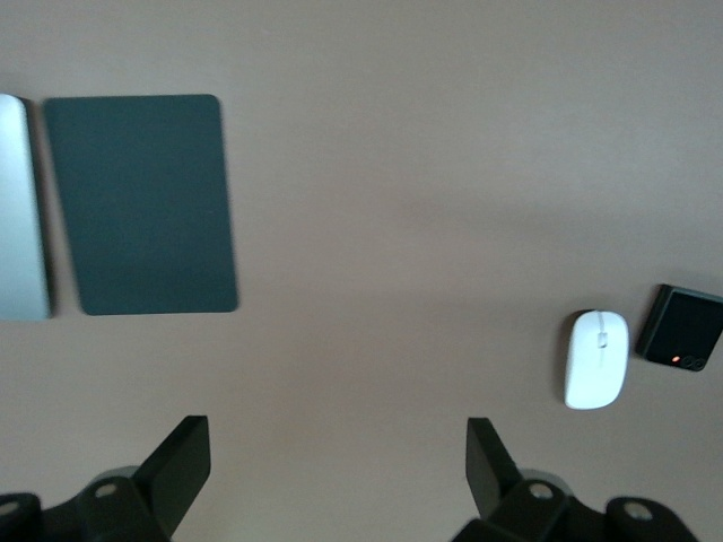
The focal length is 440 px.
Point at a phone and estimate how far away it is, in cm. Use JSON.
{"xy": [681, 328], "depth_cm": 45.4}
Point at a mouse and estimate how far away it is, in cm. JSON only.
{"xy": [595, 358], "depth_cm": 44.9}
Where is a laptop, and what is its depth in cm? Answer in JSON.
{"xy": [19, 209], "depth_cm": 40.6}
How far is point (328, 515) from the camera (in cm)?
51.4
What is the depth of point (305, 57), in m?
0.39
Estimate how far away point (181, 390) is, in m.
0.47
